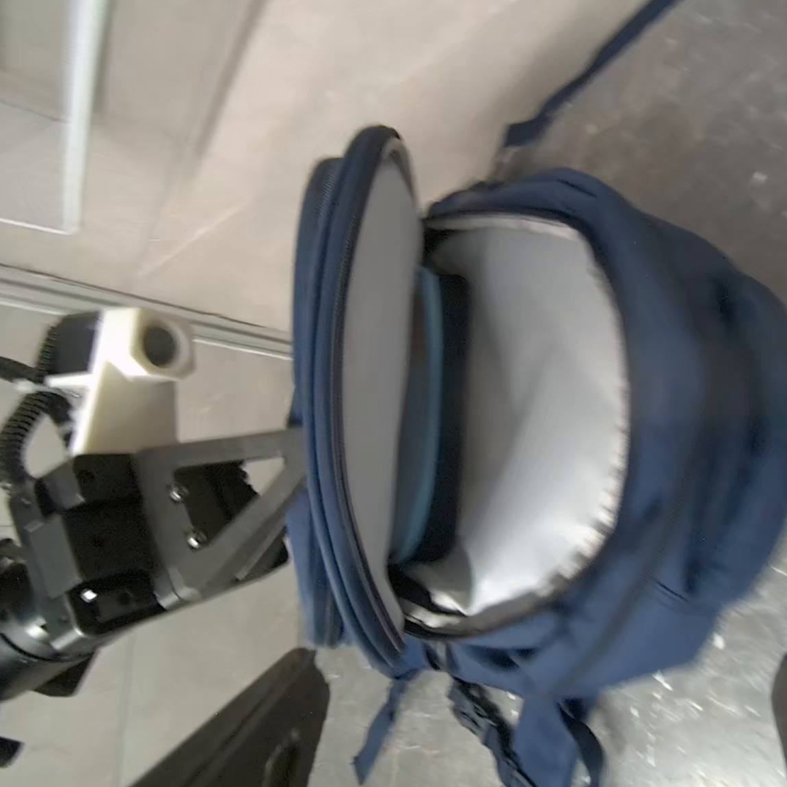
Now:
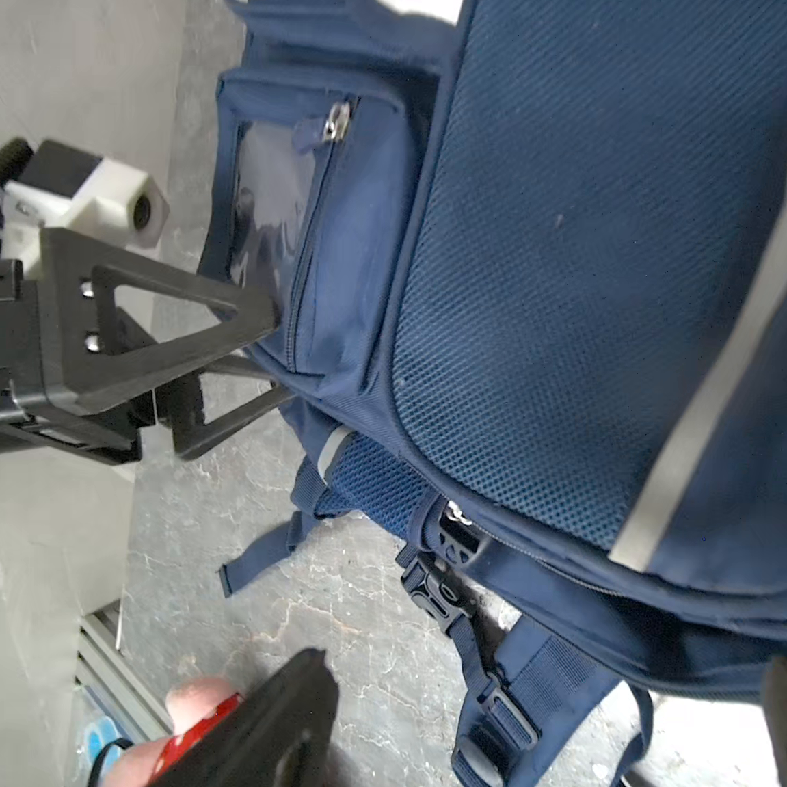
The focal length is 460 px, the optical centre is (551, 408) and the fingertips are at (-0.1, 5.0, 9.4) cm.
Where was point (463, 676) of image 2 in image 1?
[498, 769]
